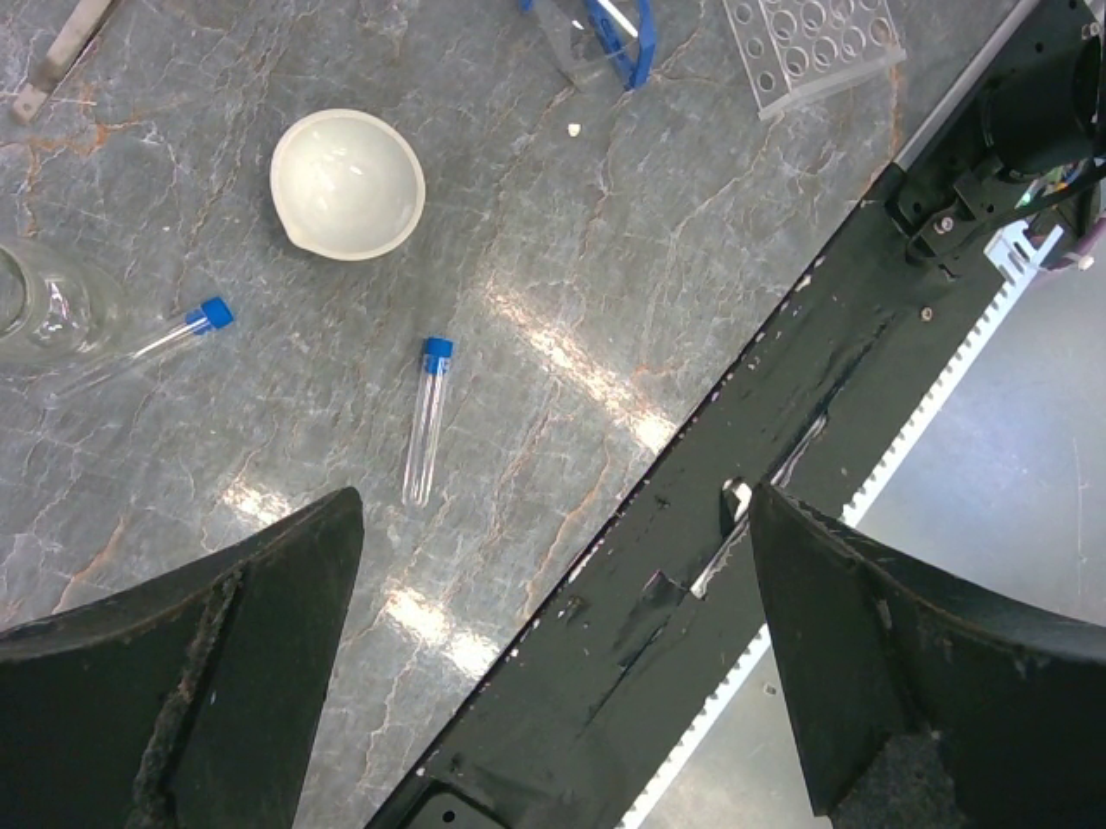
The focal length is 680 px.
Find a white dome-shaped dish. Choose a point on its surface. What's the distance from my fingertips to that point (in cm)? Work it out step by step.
Where the fingertips would meet: pixel (554, 501), depth ≈ 14.9 cm
White dome-shaped dish: pixel (348, 182), depth ≈ 30.4 cm
Forward = object depth − fingertip depth = 30.4 − 14.9 = 15.5 cm
Right of the fingertips ≈ -9.5 cm
Down from the fingertips ≈ -12.5 cm
Total distance = √(forward² + right² + down²) = √(15.5² + (-9.5)² + (-12.5)²) = 22.1 cm
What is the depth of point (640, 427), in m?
0.369
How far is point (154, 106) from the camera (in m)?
0.293
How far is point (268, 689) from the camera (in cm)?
10.1
